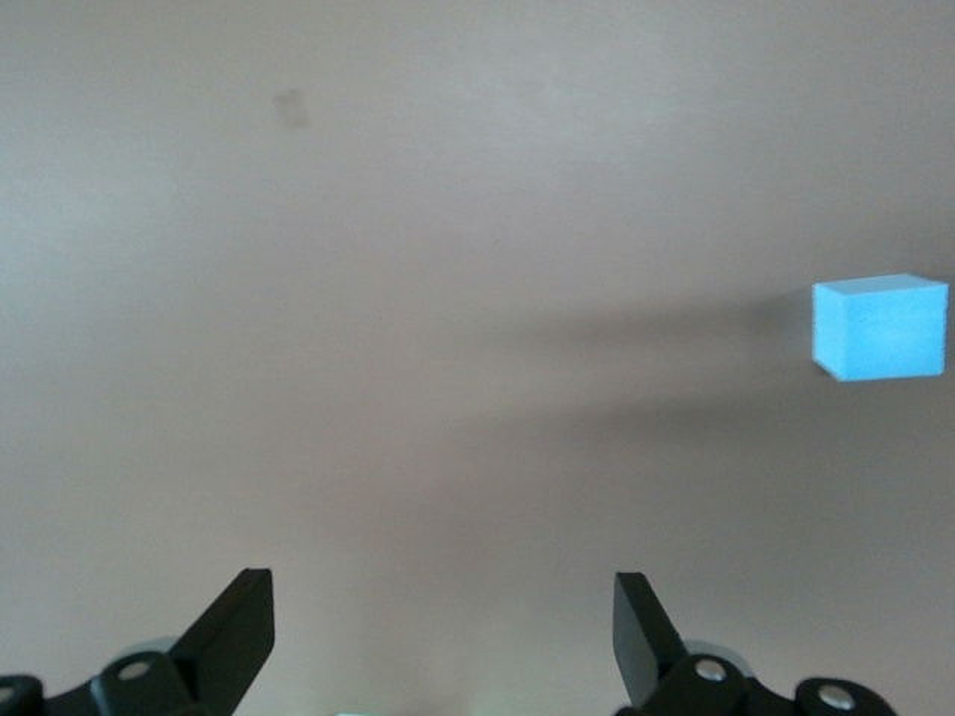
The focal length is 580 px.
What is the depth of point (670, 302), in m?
0.453
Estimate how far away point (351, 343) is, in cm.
52.5
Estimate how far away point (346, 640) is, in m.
0.632
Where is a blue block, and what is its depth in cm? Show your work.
Pixel: (881, 324)
Endpoints: (881, 276), (881, 378)
Size in the image = 378 - 276 = 102 px
Actual size ~ 7.2 cm
Distance from the camera = focal length * actual size / size in the image = 580 * 7.2 / 102 = 40.9 cm
